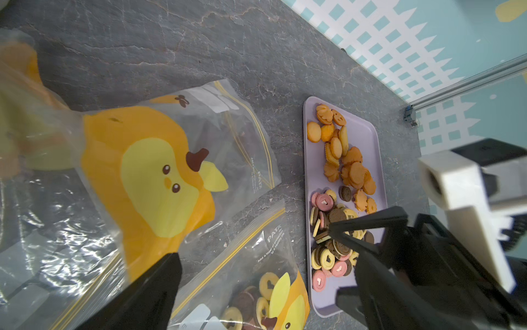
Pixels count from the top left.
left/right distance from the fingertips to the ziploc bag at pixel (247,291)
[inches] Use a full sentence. To line the gripper up with the ziploc bag at pixel (247,291), it needs to move 0.9in to the left.
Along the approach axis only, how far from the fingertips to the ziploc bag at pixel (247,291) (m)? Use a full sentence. Looking down the gripper's axis, the fingertips are behind the ziploc bag at pixel (247,291) by 0.069m.
